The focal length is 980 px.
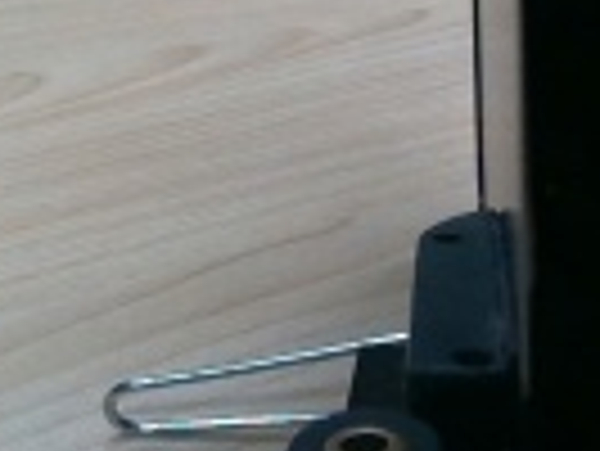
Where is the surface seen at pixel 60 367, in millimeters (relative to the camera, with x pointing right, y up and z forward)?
(-47, -29, 208)

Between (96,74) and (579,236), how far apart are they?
25.7 centimetres

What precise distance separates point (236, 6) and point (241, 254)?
0.426ft

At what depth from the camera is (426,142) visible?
0.927ft

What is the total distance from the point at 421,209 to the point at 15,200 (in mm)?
100

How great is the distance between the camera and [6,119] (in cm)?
27.6

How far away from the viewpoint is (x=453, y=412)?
0.270ft

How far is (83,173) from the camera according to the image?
26.0cm

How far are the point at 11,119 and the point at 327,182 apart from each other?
0.282ft

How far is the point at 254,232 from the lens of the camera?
24.6 cm

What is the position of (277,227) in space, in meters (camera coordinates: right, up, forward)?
(-0.005, -0.001, 0.247)

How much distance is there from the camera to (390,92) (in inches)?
11.95

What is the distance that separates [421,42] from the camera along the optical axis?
33.0 centimetres

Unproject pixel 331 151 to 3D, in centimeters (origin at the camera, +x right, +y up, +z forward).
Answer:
(1.0, 2.1, 27.6)

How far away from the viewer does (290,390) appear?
206 mm

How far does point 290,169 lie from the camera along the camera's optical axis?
0.876ft
